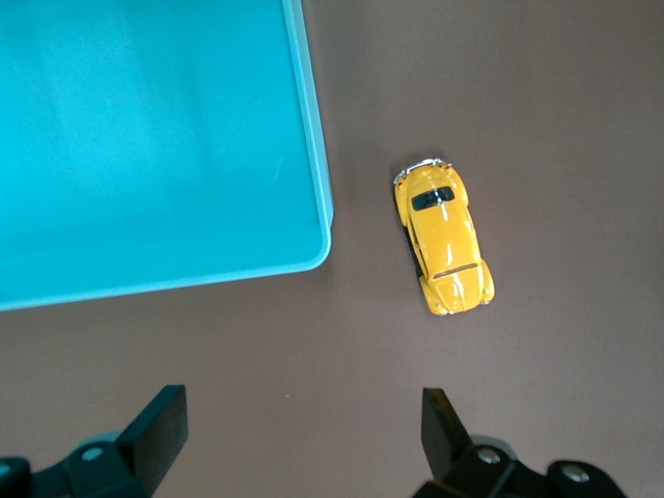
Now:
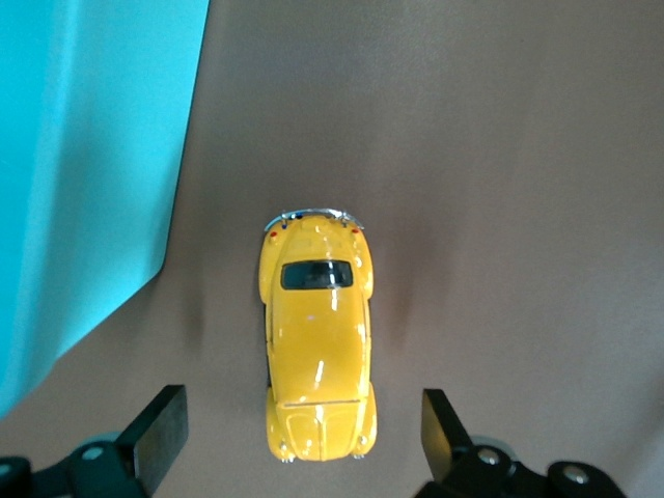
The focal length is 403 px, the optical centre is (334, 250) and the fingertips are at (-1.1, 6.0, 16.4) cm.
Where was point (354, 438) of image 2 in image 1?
[480, 290]
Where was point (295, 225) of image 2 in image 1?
[410, 175]
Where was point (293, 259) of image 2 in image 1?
[415, 194]
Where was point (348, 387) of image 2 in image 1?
[468, 258]
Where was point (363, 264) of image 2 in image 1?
[457, 185]
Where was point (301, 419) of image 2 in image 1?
[445, 285]
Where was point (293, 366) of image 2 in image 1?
[433, 252]
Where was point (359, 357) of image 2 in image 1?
[469, 239]
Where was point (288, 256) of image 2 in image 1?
[412, 193]
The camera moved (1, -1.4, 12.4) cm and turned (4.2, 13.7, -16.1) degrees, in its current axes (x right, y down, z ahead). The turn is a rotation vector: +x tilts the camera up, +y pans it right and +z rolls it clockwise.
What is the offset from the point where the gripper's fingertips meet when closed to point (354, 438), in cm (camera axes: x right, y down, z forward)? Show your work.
Match in image 1: (480, 290)
Lens distortion: small
With the camera's turn undone = (480, 290) rotated by (-4.2, -13.7, 16.1) degrees = (360, 342)
Shift in y = 342 − 438 = -96 px
Pixels from centre = 342 − 250 = 92 px
Depth = (focal length × move down − pixels from centre × move ahead) ÷ shift = (403 × (-1.4) − 92 × 12.4) ÷ (-96) = (-564.2 − 1140.8) ÷ (-96) = -1705 ÷ (-96) = 17.8 cm
Right of the camera = (x − centre x) × depth ÷ focal length = (354 − 334) × 17.8 ÷ 403 = 0.9 cm
Down from the camera = (y − centre y) × depth ÷ focal length = (438 − 250) × 17.8 ÷ 403 = 8.3 cm
Offset = (right, down, depth) − fingertips = (0.9, 8.3, 17.8) − (-1.1, 6.0, 16.4) = (2.0, 2.3, 1.4) cm
Between the fingers? no
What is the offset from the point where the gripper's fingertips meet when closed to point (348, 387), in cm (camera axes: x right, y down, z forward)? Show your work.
Match in image 1: (468, 258)
Lens distortion: small
With the camera's turn undone = (468, 258) rotated by (-4.2, -13.7, 16.1) degrees = (358, 309)
Shift in y = 309 − 387 = -78 px
Pixels from centre = 309 − 250 = 59 px
Depth = (focal length × move down − pixels from centre × move ahead) ÷ shift = (403 × (-1.4) − 59 × 12.4) ÷ (-78) = (-564.2 − 731.6) ÷ (-78) = -1295.8 ÷ (-78) = 16.6 cm
Right of the camera = (x − centre x) × depth ÷ focal length = (348 − 334) × 16.6 ÷ 403 = 0.6 cm
Down from the camera = (y − centre y) × depth ÷ focal length = (387 − 250) × 16.6 ÷ 403 = 5.6 cm
Offset = (right, down, depth) − fingertips = (0.6, 5.6, 16.6) − (-1.1, 6.0, 16.4) = (1.7, -0.4, 0.2) cm
Between the fingers? yes
